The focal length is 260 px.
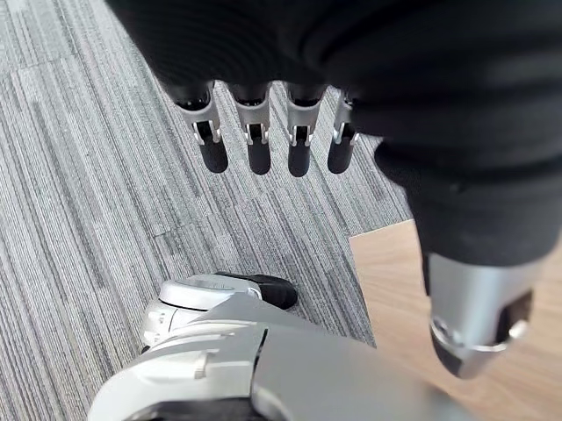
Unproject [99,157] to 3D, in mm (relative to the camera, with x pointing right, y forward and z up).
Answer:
(-410, 573, 132)

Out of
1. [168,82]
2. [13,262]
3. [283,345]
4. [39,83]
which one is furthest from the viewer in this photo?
[39,83]

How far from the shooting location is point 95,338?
512mm

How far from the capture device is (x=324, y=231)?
63.9 centimetres

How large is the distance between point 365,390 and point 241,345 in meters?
0.05

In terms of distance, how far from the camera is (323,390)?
3.60 inches

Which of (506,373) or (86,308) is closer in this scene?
(506,373)

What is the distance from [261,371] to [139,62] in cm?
75.8

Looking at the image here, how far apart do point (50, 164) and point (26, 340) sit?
348mm

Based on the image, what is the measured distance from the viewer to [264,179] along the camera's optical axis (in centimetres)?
63.5

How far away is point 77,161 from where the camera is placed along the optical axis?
1.846ft

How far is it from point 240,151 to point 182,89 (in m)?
0.56

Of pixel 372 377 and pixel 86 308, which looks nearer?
pixel 372 377

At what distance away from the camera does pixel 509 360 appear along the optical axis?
0.847 feet

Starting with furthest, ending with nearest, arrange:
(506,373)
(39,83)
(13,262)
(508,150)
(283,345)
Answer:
(39,83), (13,262), (506,373), (283,345), (508,150)

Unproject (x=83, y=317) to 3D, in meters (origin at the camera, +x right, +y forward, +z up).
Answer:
(-0.400, 0.515, -0.193)

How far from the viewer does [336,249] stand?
0.64 metres

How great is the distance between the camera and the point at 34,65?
1.899ft

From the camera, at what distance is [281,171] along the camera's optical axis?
0.65 metres

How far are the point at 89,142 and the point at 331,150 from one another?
63.2 centimetres

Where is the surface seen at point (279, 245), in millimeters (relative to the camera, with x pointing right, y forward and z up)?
(-23, 614, -62)

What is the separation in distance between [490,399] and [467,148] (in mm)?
377

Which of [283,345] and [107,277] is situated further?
[107,277]
